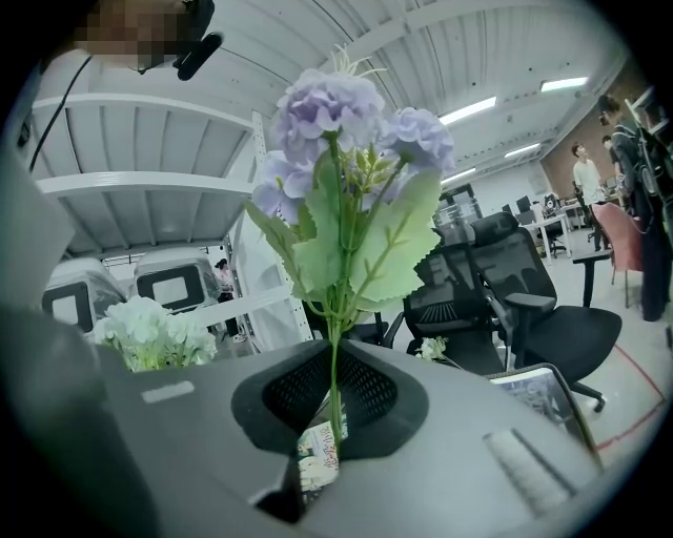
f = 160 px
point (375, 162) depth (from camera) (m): 0.09
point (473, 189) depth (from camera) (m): 3.90
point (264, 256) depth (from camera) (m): 1.02
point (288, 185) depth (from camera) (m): 0.10
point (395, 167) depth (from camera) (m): 0.08
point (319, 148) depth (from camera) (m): 0.09
